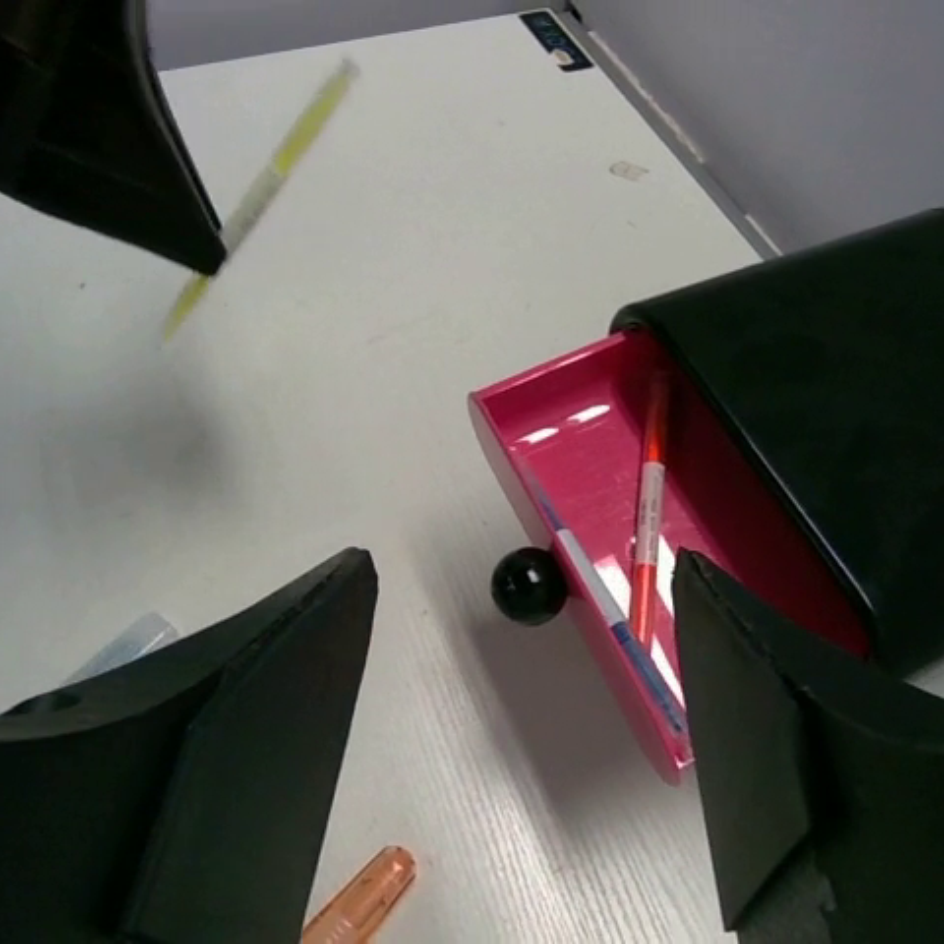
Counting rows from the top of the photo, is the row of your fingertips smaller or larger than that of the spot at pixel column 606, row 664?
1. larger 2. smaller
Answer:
2
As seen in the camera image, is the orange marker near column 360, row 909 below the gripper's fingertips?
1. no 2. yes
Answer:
2
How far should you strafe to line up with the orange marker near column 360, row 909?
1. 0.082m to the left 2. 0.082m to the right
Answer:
1
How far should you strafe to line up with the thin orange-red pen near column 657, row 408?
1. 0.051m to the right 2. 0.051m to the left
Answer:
1
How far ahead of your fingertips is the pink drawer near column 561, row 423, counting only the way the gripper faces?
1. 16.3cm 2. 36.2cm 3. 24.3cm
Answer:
1
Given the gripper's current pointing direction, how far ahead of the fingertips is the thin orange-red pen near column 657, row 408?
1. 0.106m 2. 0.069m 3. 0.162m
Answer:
3
